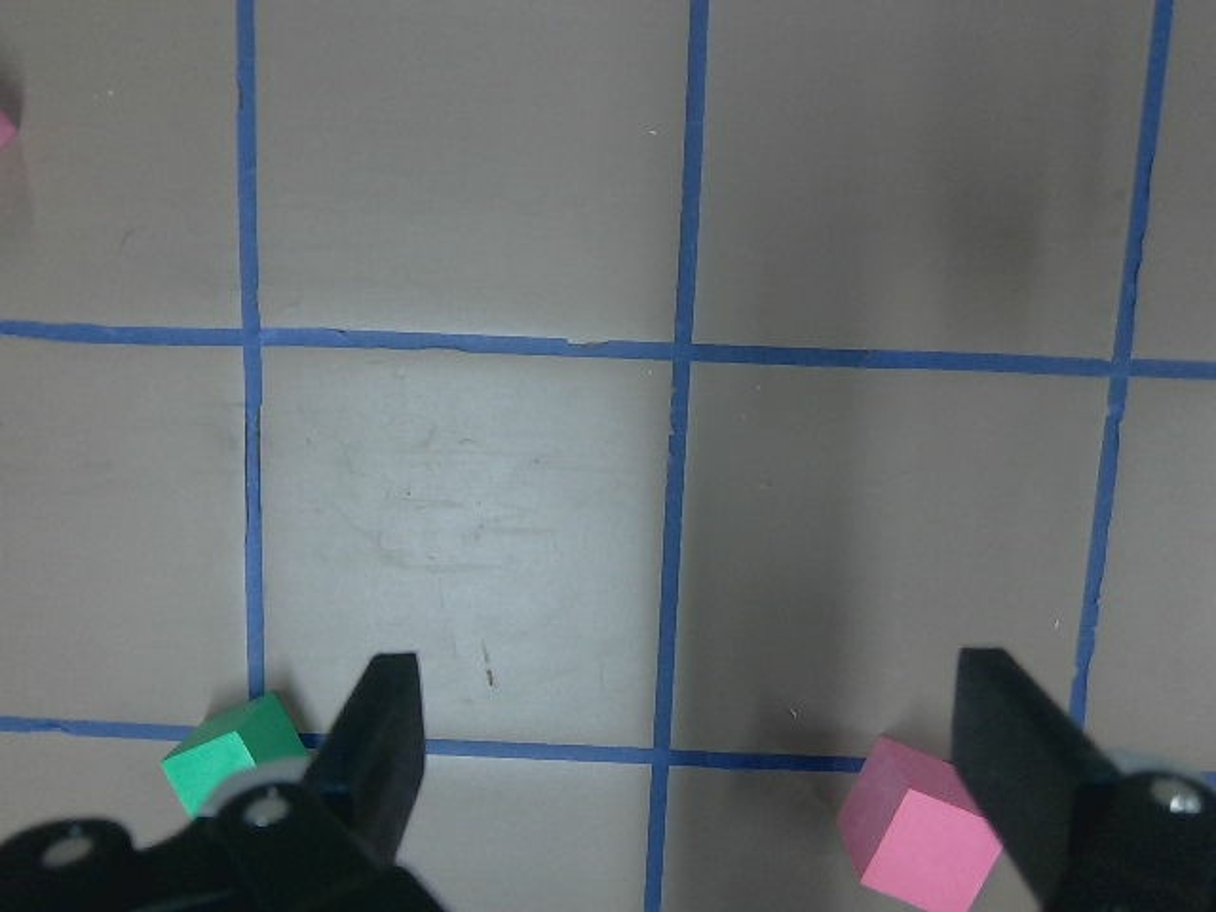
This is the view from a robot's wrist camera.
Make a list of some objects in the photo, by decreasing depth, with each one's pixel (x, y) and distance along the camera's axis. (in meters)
green cube: [255, 732]; 0.493 m
pink cube: [911, 829]; 0.464 m

